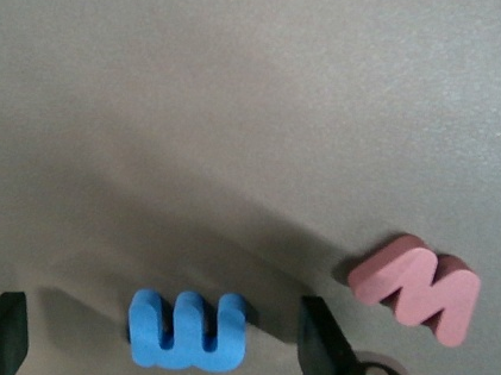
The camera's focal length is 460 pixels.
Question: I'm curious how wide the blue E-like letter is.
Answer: ~1.0 inches

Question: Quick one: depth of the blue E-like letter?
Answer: ~5.7 inches

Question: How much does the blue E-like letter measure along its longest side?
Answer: ~1.5 inches

